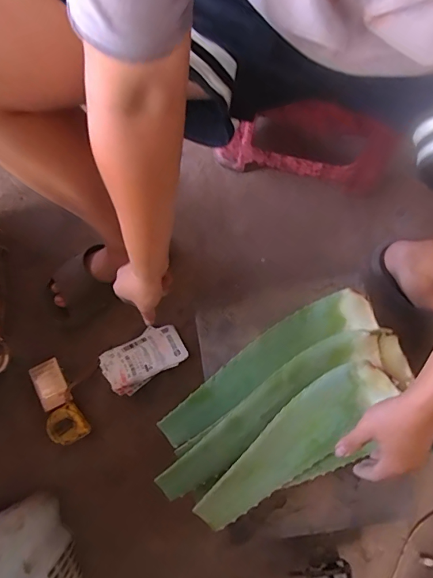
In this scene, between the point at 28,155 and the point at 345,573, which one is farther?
the point at 345,573

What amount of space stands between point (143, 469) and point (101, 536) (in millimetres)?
129

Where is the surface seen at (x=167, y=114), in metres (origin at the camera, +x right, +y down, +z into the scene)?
(-0.046, -0.164, 0.382)

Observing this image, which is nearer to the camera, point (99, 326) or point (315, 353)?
point (315, 353)

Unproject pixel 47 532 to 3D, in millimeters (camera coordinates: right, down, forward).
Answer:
(-277, 398, 666)

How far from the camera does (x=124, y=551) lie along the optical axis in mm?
730

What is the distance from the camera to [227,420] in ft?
2.039

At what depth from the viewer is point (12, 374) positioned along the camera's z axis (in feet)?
2.643

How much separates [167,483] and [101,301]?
350 millimetres

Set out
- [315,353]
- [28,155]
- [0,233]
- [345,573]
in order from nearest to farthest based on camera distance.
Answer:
[28,155], [315,353], [345,573], [0,233]

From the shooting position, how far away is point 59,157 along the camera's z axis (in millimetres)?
524

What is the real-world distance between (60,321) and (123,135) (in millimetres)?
496

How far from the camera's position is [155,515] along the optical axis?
0.748 m

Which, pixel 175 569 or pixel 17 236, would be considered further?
pixel 17 236

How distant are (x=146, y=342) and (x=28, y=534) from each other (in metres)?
0.351

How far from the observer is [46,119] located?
1.570 feet

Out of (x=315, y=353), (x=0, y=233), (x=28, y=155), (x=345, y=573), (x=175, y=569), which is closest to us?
(x=28, y=155)

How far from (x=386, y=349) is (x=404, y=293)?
189 millimetres

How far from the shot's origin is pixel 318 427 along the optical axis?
2.033 ft

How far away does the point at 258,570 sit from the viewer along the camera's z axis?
0.737m

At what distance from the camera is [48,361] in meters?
0.784

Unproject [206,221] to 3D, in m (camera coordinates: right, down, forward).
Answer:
(-0.020, -0.144, 0.866)

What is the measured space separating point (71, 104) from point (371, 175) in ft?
1.668
